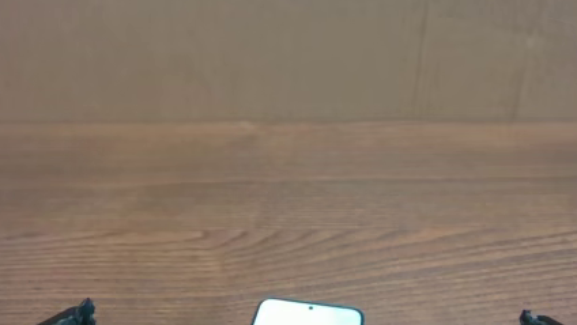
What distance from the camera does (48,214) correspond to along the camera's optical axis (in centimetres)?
44.1

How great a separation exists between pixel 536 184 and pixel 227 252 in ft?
1.099

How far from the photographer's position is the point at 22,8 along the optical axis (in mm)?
571

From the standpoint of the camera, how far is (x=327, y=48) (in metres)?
0.584

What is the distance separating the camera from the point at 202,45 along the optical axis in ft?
1.923

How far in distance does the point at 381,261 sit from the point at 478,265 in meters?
0.080

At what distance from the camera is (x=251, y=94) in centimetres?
61.4

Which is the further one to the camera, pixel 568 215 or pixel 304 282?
pixel 568 215

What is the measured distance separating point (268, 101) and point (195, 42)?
0.400ft

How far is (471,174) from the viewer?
1.586ft

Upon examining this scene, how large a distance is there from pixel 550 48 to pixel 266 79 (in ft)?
1.264

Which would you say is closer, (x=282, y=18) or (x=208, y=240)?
(x=208, y=240)

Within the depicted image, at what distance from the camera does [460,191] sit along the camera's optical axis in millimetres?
453

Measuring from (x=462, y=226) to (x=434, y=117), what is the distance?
0.258 metres

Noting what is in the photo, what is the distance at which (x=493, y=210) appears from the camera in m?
0.422

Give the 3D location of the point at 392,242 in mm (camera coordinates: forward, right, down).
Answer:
(386, 93, 71)

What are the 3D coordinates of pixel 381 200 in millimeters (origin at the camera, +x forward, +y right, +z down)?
(443, 95, 39)

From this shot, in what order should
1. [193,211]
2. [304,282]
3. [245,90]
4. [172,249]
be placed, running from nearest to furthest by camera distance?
[304,282] → [172,249] → [193,211] → [245,90]

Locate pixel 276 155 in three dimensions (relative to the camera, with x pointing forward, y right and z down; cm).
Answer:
(53.5, -1.3, -0.8)

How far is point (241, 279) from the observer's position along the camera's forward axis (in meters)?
0.351

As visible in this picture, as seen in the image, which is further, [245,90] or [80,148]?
[245,90]

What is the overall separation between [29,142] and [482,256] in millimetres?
559

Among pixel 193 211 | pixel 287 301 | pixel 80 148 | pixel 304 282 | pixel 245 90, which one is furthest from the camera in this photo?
pixel 245 90
